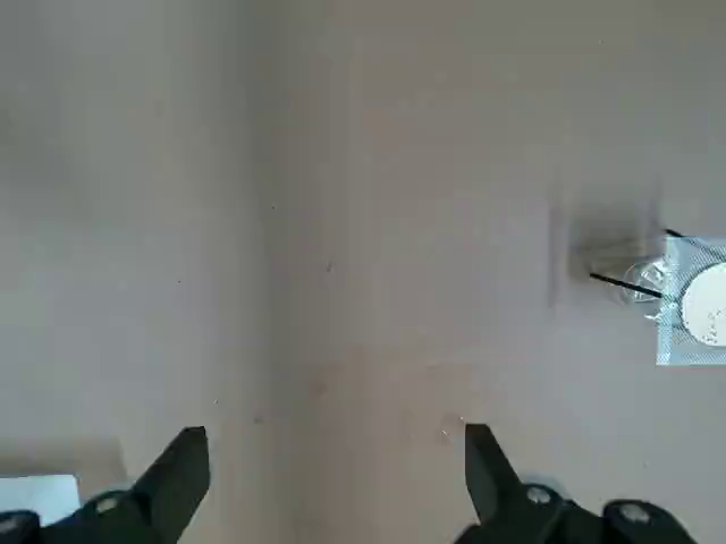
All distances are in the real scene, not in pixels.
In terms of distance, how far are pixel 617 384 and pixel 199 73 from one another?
0.654m

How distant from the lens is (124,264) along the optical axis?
560 mm

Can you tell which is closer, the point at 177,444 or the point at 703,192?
the point at 177,444

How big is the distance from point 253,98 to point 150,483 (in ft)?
1.631

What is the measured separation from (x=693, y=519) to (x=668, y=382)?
0.204 m

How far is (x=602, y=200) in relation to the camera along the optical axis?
1.742 ft

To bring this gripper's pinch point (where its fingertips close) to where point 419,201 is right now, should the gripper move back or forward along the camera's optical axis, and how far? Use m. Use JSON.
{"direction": "forward", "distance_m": 0.381}

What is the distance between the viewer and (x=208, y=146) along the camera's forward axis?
53.3 cm

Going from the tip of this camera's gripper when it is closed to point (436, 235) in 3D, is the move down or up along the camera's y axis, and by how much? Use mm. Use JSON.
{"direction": "up", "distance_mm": 102}

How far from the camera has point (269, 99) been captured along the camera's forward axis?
522mm

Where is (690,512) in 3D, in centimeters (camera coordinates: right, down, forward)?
(44.4, 32.6, 59.6)

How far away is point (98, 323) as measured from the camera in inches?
22.59

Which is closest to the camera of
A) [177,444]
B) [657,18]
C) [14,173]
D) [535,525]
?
[535,525]

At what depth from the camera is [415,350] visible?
0.569 meters

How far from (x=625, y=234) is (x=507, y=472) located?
0.525 m

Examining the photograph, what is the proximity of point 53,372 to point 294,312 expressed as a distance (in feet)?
1.114

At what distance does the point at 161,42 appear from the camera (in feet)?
1.687

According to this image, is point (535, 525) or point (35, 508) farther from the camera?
point (35, 508)

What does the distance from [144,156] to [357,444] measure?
18.15 inches

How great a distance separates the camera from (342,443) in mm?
593

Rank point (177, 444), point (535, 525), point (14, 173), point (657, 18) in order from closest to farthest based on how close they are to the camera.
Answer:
point (535, 525) < point (177, 444) < point (657, 18) < point (14, 173)

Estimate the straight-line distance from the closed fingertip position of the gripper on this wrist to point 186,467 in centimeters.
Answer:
5.3

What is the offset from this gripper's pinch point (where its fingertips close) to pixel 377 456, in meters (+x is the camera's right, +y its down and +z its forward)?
(0.026, 0.193, 0.439)

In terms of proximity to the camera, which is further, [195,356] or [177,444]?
[195,356]

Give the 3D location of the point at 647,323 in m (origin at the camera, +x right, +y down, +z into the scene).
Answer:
(0.360, 0.063, 0.555)

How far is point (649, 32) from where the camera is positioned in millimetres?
498

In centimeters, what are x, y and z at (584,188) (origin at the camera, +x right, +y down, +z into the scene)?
(26.7, -10.3, 52.9)
